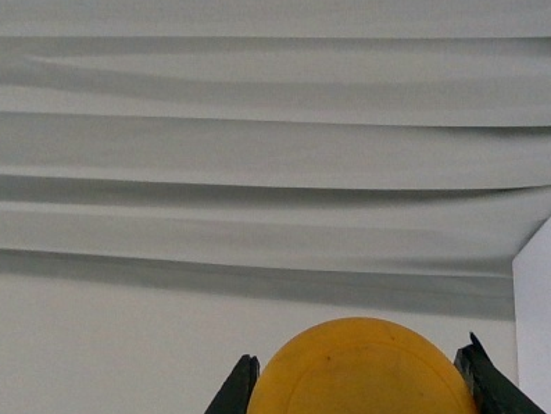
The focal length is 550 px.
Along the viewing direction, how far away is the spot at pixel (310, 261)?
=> 81.6 cm
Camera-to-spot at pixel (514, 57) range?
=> 41.3 cm
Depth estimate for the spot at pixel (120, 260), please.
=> 88.1 cm
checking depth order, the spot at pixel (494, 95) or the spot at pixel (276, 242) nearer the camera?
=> the spot at pixel (494, 95)
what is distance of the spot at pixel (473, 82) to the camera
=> 44.1 cm
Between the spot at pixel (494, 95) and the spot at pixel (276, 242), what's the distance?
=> 37.8 cm
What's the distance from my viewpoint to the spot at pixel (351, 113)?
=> 47.8 cm
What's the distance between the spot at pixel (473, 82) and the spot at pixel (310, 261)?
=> 43.0 cm
